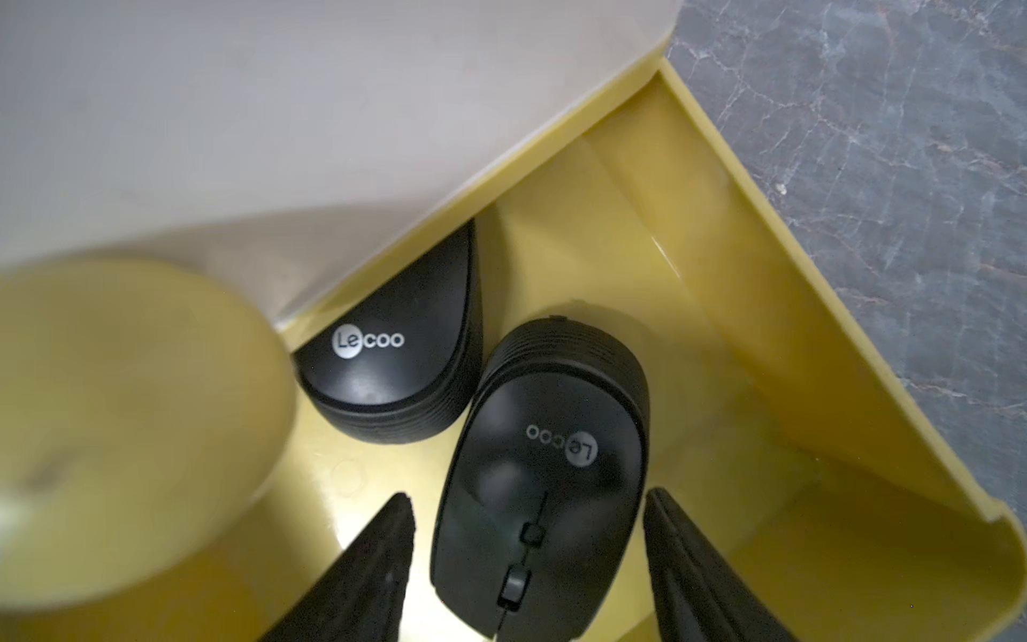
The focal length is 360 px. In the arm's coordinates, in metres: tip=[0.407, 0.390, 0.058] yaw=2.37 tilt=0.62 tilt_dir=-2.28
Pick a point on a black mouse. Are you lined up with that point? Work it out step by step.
Black mouse: at (551, 460)
Where the gripper would land if it went straight down: (522, 518)
Error right in the image ~ 0.008 m
Error up in the image ~ 0.015 m
Image right, in the arm's axes = (cos(yaw), sin(yaw)) = (cos(2.37), sin(2.37)) = (-0.717, 0.697)
Image up, in the arm's axes = (-sin(yaw), cos(yaw)) = (-0.697, -0.717)
Move = error right * image right + error up * image up = 0.008 * (-0.717, 0.697) + 0.015 * (-0.697, -0.717) = (-0.016, -0.005) m
Goal = tip + move = (0.407, 0.390) + (-0.016, -0.005) = (0.391, 0.385) m
Distance to move = sqrt((-0.016)**2 + (-0.005)**2) = 0.017 m
Lined up (within 0.02 m)? 0.017 < 0.02, so yes
